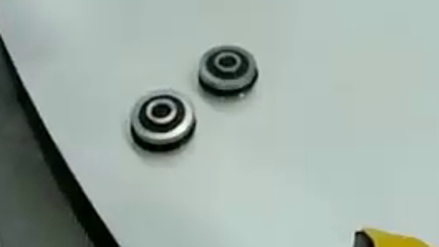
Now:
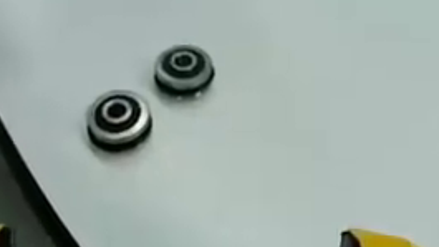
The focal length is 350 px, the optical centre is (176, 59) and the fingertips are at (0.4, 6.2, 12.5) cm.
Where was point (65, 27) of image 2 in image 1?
[106, 26]
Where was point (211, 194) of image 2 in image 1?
[254, 197]
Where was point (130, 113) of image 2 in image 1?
[174, 114]
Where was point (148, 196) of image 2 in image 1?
[191, 198]
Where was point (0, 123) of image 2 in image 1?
[40, 120]
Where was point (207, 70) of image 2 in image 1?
[251, 71]
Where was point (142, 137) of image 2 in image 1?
[186, 138]
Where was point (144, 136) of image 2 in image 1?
[188, 137]
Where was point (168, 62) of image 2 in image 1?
[212, 62]
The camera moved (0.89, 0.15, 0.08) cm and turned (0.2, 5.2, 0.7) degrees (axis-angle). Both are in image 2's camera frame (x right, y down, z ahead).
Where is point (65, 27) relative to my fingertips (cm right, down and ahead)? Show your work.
In image 1: (106, 26)
Lens distortion: small
Corrected for the turn = (106, 26) rotated by (-0.2, -5.2, -0.7) degrees = (72, 28)
Parallax in x = 72 - 65 = 7 px, too small to triangulate
Depth ≈ 32.2 cm
Right of the camera ≈ -10.6 cm
Down from the camera ≈ -3.1 cm
From the fingertips = (right, down, depth) - fingertips = (-10.6, -3.1, 32.2) - (0.4, 6.2, 12.5) = (-11.0, -9.3, 19.7) cm
Is that point where the fingertips would close? no
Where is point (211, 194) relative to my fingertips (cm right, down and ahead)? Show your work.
In image 1: (254, 197)
Lens distortion: too large to triangulate
Depth ≈ 20.1 cm
Right of the camera ≈ 2.1 cm
Down from the camera ≈ 8.2 cm
From the fingertips = (right, down, depth) - fingertips = (2.1, 8.2, 20.1) - (0.4, 6.2, 12.5) = (1.7, 2.0, 7.6) cm
Is that point where the fingertips would close? no
